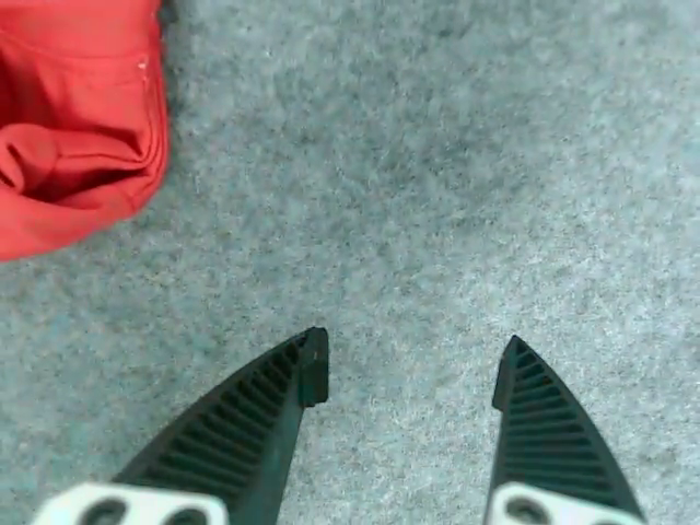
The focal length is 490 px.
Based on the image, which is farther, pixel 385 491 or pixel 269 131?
pixel 385 491

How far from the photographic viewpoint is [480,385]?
185 mm

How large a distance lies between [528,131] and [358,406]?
4.46 inches

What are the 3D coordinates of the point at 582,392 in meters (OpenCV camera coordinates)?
(0.086, 0.050, 0.192)

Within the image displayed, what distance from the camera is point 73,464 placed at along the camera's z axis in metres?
0.169

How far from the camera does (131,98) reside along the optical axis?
131 mm

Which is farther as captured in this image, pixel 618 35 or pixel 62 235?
pixel 618 35

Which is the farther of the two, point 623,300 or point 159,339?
point 623,300

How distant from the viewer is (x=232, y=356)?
16.9 centimetres

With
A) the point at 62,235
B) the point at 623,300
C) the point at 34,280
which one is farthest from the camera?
the point at 623,300

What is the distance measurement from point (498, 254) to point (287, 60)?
9.6 cm

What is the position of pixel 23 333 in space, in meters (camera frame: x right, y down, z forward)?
(-0.108, 0.022, 0.158)

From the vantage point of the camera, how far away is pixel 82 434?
167 mm

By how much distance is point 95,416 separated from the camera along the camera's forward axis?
6.56 inches

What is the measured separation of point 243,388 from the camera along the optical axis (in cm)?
10.3

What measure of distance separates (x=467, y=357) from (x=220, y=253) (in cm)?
9.6

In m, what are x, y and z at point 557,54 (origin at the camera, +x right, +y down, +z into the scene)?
(0.065, -0.069, 0.164)

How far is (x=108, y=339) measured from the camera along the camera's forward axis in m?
0.162

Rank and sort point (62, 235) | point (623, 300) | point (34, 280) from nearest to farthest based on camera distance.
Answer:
point (62, 235) < point (34, 280) < point (623, 300)

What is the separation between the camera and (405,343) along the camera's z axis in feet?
0.581

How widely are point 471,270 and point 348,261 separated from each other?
4.4cm

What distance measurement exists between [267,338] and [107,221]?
0.207 ft

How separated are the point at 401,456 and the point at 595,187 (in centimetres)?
12.1
